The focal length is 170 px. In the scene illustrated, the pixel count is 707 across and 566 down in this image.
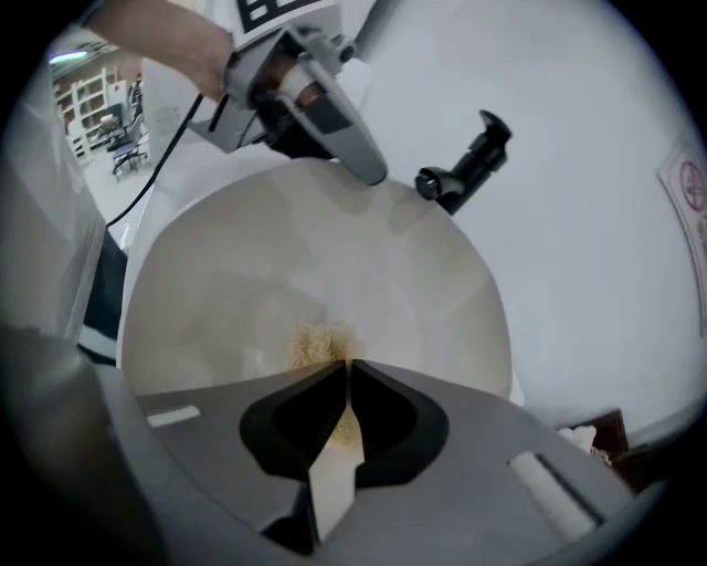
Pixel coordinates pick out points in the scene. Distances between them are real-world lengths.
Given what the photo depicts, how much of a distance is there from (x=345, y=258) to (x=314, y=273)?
0.037m

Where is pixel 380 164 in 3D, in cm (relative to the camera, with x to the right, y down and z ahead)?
(2.3, -9.0, 11.3)

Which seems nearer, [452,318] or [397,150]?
[452,318]

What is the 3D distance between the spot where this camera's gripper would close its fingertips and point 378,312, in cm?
8.5

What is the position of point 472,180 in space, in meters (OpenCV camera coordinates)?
(0.134, -0.111, 0.145)

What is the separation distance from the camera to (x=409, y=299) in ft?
0.613

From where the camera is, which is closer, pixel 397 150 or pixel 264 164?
pixel 264 164

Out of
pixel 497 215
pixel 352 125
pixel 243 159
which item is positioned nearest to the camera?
pixel 352 125

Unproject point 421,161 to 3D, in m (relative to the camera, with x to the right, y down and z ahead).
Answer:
(0.138, -0.233, 0.274)

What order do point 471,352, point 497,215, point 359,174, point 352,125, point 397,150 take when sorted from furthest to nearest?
point 397,150
point 497,215
point 471,352
point 359,174
point 352,125

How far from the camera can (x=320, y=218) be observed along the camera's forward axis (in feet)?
0.527

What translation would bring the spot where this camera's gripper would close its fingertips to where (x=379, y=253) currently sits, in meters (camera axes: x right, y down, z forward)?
(0.039, -0.084, 0.082)

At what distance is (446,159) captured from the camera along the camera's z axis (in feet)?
0.774

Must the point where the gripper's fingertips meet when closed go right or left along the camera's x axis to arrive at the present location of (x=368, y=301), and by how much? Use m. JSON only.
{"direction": "right", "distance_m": 0.026}

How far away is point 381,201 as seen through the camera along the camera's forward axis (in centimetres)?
16.3

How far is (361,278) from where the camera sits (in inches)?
7.17

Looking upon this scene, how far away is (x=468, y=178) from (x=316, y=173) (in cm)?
16.3

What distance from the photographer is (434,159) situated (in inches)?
9.94

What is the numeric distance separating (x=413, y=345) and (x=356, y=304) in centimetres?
8.5

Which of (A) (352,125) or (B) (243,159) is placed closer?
(A) (352,125)

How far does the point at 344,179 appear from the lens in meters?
0.144

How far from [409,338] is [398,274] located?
76 mm

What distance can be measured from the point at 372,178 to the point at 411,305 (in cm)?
13.9

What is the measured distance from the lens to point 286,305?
167 millimetres

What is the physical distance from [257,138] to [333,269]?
14.7 centimetres

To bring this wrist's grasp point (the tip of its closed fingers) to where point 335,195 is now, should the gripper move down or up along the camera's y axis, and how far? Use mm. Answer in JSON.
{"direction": "up", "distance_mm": 136}

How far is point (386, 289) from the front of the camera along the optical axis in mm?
186
